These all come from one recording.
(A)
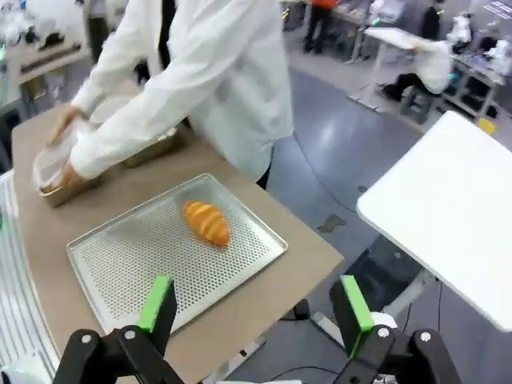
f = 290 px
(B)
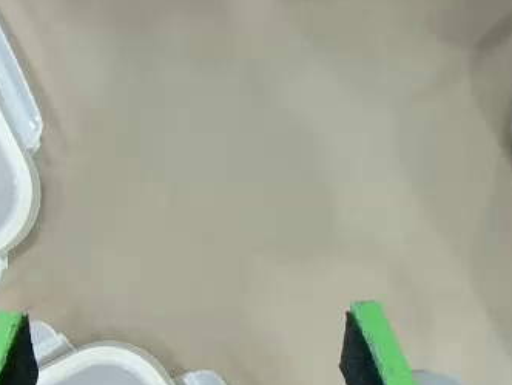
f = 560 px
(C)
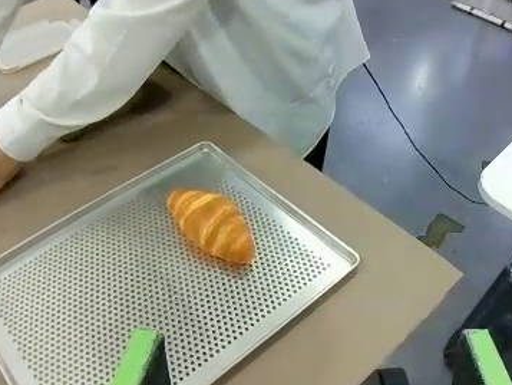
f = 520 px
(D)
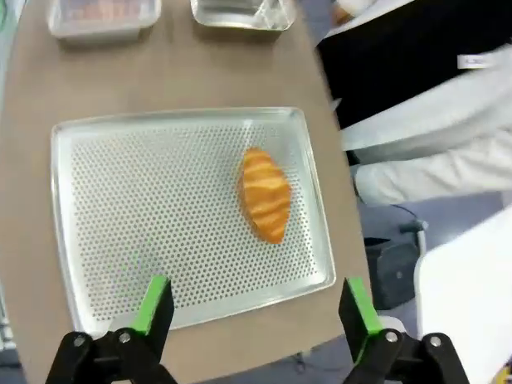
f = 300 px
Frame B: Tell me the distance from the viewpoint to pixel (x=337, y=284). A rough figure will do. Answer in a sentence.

Measured from the camera, pixel (x=337, y=284) is 252 millimeters away.

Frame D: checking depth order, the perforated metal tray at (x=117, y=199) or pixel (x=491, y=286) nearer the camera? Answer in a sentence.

When the perforated metal tray at (x=117, y=199) and pixel (x=491, y=286) are compared by distance to the camera, the closer is the perforated metal tray at (x=117, y=199).

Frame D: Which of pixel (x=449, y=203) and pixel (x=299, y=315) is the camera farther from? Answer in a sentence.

Of the two, pixel (x=449, y=203) and pixel (x=299, y=315), the farther is pixel (x=449, y=203).

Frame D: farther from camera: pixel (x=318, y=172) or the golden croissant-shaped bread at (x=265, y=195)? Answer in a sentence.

Between the golden croissant-shaped bread at (x=265, y=195) and pixel (x=318, y=172), the one that lies farther from the camera is pixel (x=318, y=172).

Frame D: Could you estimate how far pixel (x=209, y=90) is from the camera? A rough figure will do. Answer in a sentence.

Measured from the camera, pixel (x=209, y=90) is 471 millimeters away.

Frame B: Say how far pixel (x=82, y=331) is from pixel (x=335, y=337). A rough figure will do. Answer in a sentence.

The distance separating pixel (x=82, y=331) and pixel (x=335, y=337) is roughly 117 millimeters.

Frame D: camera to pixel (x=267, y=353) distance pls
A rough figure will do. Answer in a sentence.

The camera is separated from pixel (x=267, y=353) by 422 millimeters.

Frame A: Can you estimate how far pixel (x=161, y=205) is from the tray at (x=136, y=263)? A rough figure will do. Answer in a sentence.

As the crow flies, the tray at (x=136, y=263) to pixel (x=161, y=205) is 166 millimeters.

